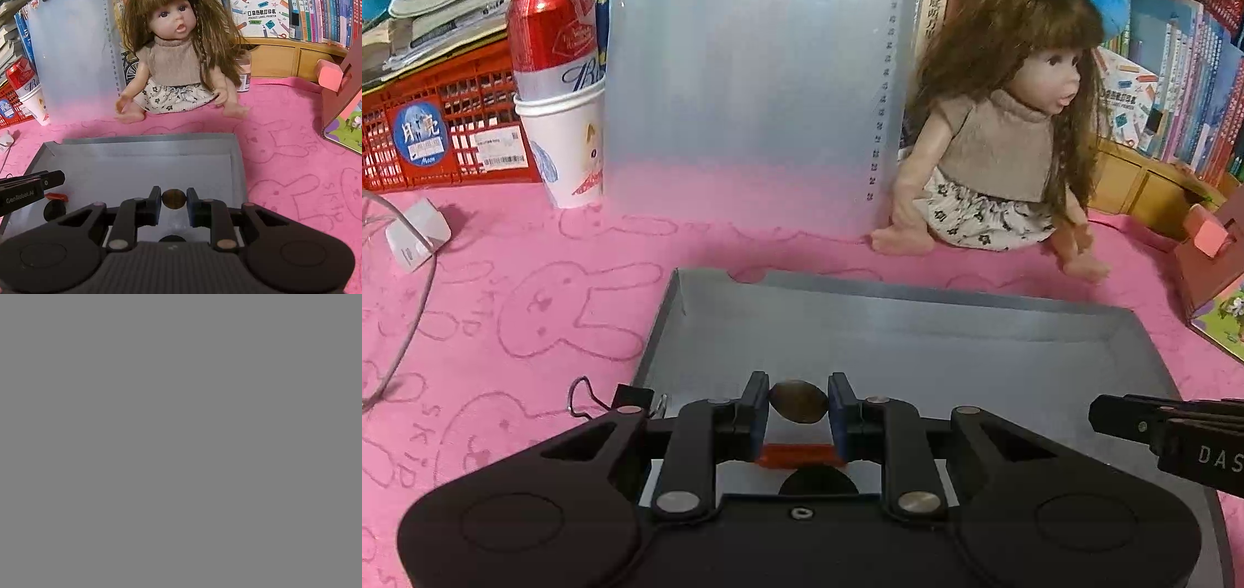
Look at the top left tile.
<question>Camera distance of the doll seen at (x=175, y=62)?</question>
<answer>roughly 10.6 inches</answer>
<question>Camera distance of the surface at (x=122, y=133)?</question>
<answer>roughly 11.5 inches</answer>
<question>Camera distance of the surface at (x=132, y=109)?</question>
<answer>roughly 11.8 inches</answer>
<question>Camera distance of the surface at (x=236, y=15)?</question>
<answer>roughly 10.4 inches</answer>
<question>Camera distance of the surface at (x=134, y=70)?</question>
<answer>roughly 12.0 inches</answer>
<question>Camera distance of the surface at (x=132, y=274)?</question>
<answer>roughly 1.6 inches</answer>
